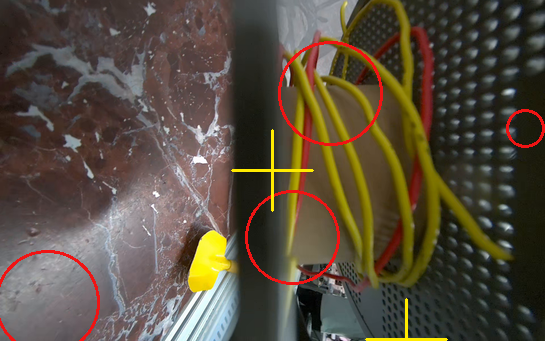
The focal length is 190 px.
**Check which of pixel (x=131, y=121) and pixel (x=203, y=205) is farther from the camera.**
pixel (x=203, y=205)

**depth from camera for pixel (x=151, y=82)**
7.7 in

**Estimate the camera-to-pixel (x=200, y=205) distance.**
10.7 in

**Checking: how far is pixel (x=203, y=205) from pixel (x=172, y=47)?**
7.4 in

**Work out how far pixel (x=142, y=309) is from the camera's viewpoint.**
7.8 in

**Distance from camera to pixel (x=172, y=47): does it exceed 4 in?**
yes

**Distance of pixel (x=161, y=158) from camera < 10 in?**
yes

